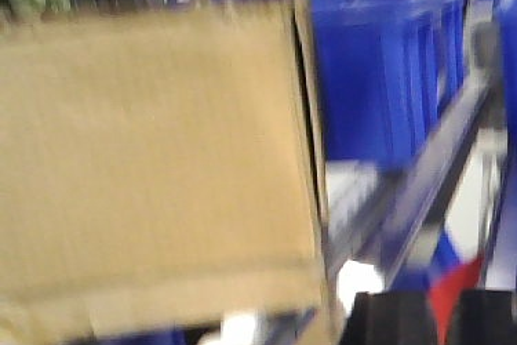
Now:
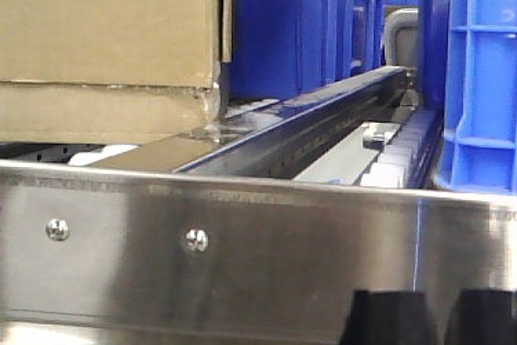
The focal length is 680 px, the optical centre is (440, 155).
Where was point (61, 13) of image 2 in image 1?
[167, 209]
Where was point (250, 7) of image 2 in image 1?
[334, 84]
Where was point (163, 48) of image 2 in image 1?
[265, 227]
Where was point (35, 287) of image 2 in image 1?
out of view
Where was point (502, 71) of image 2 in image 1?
out of view
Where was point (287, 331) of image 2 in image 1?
out of view
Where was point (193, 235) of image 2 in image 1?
out of view
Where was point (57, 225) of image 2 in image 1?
out of view
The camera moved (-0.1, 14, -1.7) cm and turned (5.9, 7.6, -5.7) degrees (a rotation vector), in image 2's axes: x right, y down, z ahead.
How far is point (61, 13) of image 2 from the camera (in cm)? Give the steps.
Match in image 1: (167, 209)
Lens distortion: small
Corrected for the turn = (167, 209) rotated by (-5.9, -7.6, 5.7) degrees = (44, 252)
Disparity in y = 252 - 13 = 239 px
Pixels from centre = 252 - 155 = 97 px
Depth = (focal length * move down - pixels from centre * move ahead) / disparity = (680 * 14 - 97 * (-1.7)) / 239 = (9520 - (-164.9)) / 239 = 9684.9 / 239 = 40.5 cm
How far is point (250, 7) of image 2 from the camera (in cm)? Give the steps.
Match in image 1: (334, 84)
Lens distortion: small
Corrected for the turn = (334, 84) rotated by (-5.9, -7.6, 5.7) degrees = (245, 138)
Disparity in y = 138 - 7 = 131 px
Pixels from centre = 138 - 155 = -17 px
Depth = (focal length * move down - pixels from centre * move ahead) / disparity = (680 * 14 - (-17) * (-1.7)) / 131 = (9520 - 28.9) / 131 = 9491.1 / 131 = 72.5 cm
